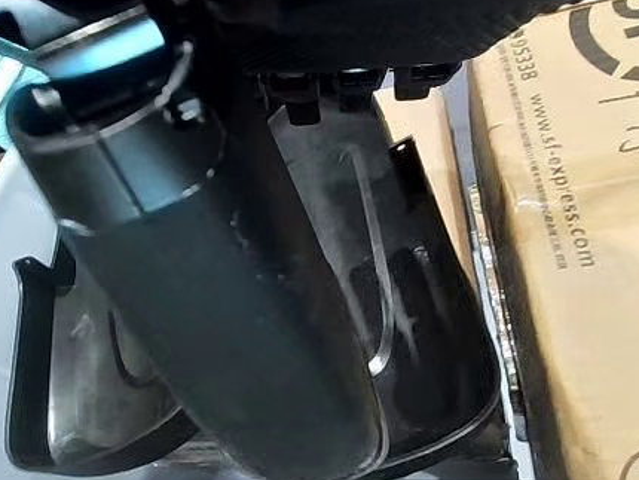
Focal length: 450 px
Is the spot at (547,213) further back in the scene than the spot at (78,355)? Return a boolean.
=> false
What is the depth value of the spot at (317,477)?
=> about 3.7 inches
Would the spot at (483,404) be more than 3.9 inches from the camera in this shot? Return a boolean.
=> true
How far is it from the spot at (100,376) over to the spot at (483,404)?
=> about 8.6 inches
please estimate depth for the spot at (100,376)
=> about 10.7 inches
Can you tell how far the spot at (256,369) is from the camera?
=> about 3.1 inches
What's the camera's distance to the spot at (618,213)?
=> about 7.5 inches
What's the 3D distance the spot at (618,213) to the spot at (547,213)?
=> about 1.0 inches
